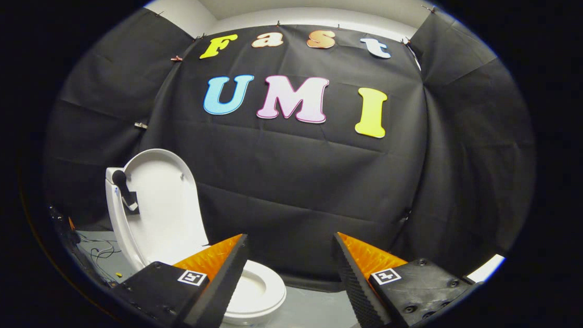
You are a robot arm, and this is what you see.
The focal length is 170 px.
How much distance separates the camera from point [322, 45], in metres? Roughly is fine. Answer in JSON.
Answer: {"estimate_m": 0.89}
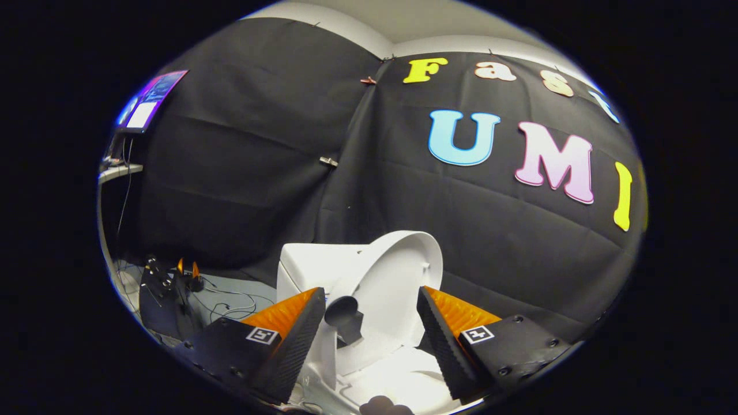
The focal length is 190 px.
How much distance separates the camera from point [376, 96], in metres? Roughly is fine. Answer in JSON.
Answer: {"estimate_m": 1.18}
